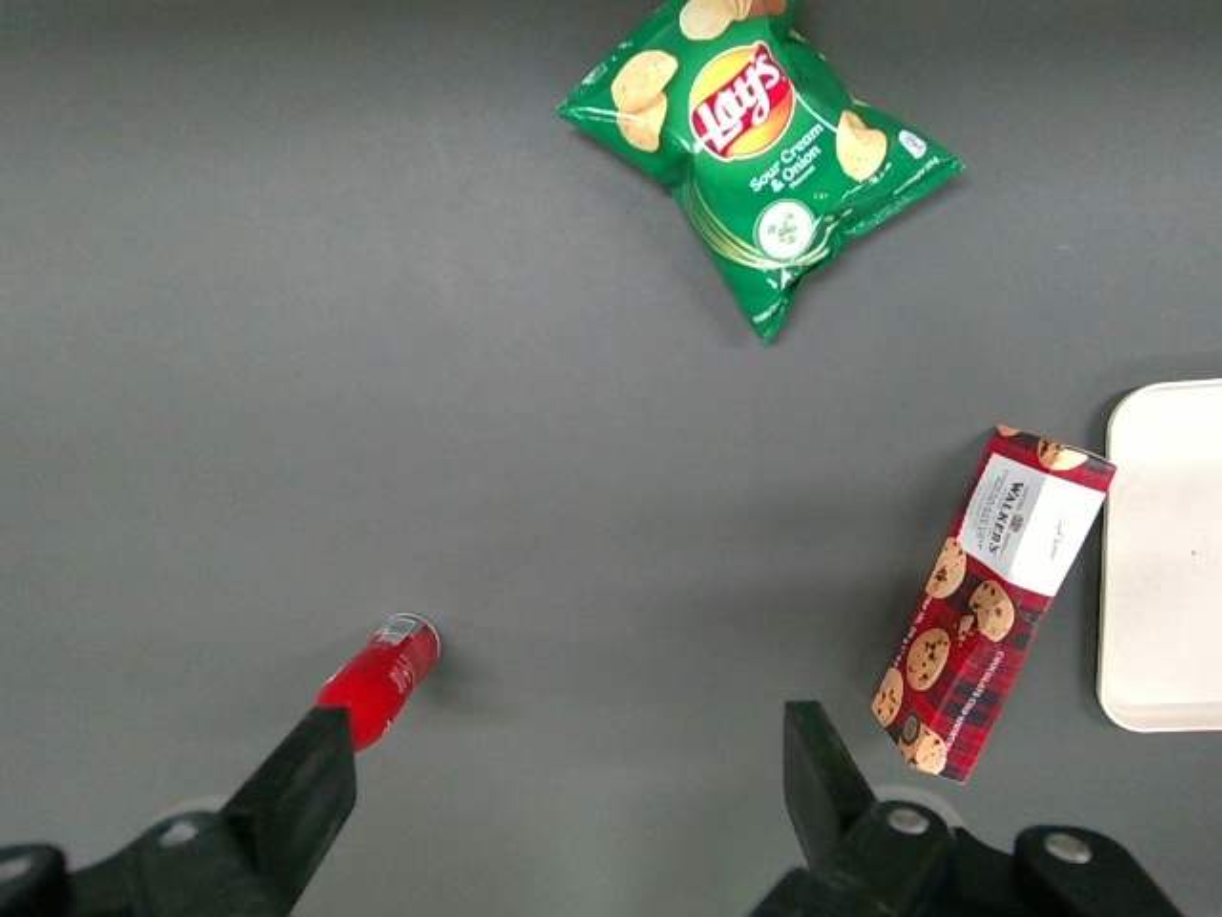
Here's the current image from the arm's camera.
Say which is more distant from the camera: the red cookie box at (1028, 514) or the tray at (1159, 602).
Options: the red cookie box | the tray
the tray
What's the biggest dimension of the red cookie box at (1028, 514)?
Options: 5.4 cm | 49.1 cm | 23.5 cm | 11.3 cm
23.5 cm
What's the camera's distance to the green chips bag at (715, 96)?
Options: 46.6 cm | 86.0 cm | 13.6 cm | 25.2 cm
46.6 cm
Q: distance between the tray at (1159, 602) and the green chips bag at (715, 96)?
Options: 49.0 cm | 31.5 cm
49.0 cm
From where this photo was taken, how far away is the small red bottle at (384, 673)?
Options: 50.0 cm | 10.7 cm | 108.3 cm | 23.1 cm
50.0 cm
